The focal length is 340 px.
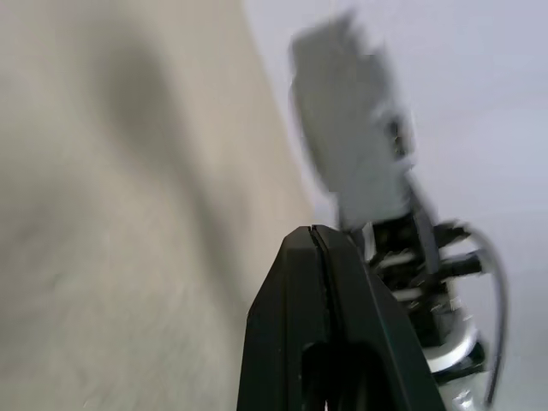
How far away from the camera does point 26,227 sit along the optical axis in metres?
0.101

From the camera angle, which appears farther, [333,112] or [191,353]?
[191,353]

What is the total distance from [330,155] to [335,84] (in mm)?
26

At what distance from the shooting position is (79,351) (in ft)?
0.367

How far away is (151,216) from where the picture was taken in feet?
0.537

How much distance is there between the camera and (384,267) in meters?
0.200

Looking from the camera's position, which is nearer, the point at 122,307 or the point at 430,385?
the point at 430,385

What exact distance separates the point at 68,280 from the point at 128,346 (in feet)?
0.131

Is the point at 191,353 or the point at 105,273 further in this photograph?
the point at 191,353

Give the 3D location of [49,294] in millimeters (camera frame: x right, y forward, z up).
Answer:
(-70, 104, -27)

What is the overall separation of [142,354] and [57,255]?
0.058 metres

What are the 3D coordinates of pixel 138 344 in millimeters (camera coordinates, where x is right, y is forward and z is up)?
(-56, 139, -57)

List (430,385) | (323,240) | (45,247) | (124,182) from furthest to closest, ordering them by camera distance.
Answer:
(124,182), (45,247), (323,240), (430,385)

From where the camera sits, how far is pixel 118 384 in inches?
4.94

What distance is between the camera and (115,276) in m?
0.133

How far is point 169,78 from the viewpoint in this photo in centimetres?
20.5

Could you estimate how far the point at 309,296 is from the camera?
64 mm

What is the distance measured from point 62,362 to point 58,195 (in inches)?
2.14

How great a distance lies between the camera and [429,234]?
6.99 inches

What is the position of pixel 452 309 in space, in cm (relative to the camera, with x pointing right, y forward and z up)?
(10.2, 19.2, -5.9)

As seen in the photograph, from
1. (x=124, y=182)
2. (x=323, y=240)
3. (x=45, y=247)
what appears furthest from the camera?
(x=124, y=182)

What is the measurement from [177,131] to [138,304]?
0.347 ft

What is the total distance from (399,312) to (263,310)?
26 mm
